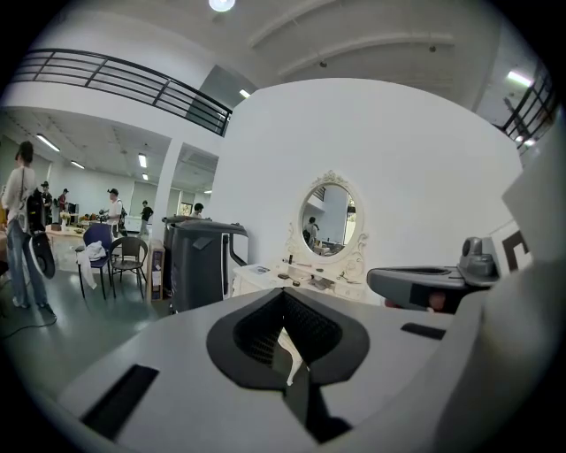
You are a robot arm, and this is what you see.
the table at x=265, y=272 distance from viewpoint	0.99 m
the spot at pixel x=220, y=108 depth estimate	2.33 m
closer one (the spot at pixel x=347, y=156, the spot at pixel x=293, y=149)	the spot at pixel x=347, y=156
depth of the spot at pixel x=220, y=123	2.47 m
